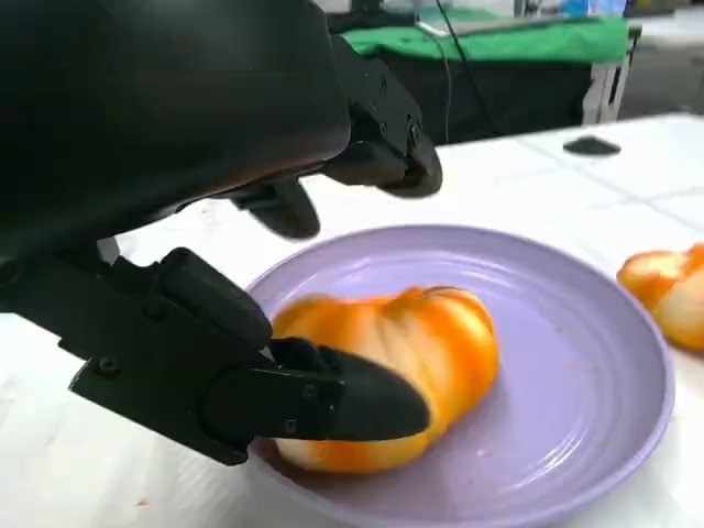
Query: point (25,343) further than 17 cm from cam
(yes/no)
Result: yes
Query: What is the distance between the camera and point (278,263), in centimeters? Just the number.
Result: 25.7
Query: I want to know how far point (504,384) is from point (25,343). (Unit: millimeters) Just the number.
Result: 278
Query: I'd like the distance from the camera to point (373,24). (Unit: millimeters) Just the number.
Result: 951
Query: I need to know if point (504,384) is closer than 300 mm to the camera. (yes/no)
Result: yes
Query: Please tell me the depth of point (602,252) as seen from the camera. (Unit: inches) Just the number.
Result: 11.7
